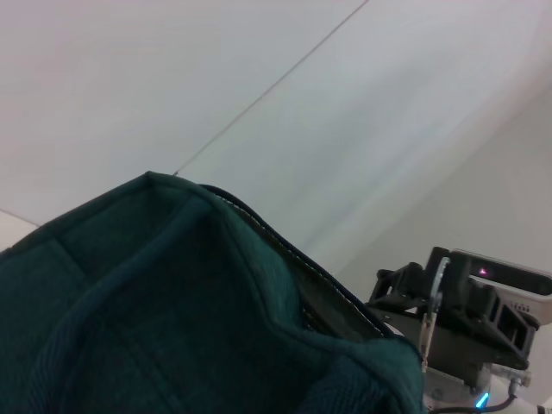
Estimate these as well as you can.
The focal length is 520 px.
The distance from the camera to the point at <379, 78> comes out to 84.1 cm.
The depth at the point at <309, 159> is 89.0 cm.
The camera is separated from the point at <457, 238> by 163.3 cm.
